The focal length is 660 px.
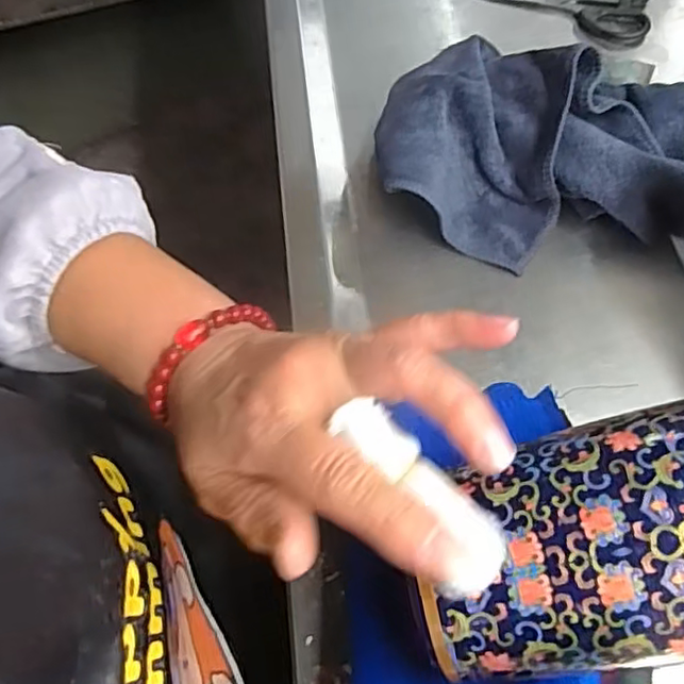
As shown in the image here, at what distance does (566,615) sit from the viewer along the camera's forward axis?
20.8 cm

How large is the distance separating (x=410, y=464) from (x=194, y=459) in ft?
0.27

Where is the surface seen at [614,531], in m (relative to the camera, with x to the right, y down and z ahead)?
(0.087, 0.060, 0.204)

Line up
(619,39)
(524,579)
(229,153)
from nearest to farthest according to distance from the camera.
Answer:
(524,579)
(619,39)
(229,153)

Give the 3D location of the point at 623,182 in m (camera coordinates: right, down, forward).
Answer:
(0.162, -0.092, 0.360)

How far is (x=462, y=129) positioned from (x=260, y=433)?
27.1 cm

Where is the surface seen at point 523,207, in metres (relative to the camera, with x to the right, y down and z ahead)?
(0.117, -0.086, 0.409)

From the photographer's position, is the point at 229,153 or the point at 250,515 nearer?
the point at 250,515

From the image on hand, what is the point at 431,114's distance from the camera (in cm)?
39.5

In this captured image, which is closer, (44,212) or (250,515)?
(250,515)

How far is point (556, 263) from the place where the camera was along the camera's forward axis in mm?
394

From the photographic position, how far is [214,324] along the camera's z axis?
28.7 cm

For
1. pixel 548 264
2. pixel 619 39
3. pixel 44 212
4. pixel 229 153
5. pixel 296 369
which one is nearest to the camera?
pixel 296 369

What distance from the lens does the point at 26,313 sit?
0.31 m

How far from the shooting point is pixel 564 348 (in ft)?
1.22

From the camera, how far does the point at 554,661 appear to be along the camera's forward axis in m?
0.22

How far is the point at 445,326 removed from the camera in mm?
245

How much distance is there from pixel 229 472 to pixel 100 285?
11.1cm

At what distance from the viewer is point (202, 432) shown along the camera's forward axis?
0.25 m

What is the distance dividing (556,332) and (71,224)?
0.849ft

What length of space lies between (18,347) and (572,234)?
1.016 ft

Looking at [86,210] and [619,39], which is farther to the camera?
[619,39]

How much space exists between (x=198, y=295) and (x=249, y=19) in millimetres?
1431
